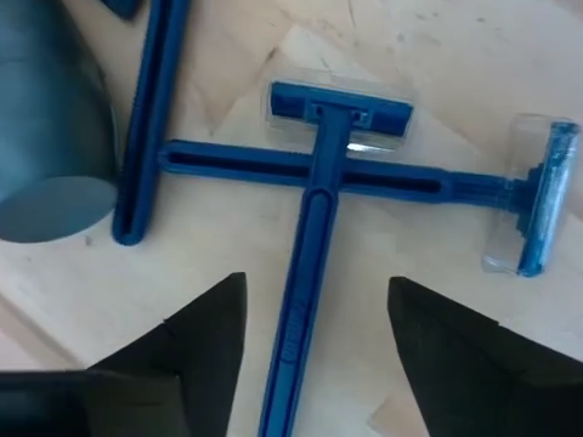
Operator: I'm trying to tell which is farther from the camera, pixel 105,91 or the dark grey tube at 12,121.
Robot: pixel 105,91
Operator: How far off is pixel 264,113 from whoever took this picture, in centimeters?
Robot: roughly 13.4 centimeters
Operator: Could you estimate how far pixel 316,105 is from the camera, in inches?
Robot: roughly 4.7 inches
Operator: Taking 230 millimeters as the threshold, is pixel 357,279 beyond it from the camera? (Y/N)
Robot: N
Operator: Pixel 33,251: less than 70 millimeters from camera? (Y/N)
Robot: N
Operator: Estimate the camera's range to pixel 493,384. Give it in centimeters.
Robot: roughly 6.3 centimeters
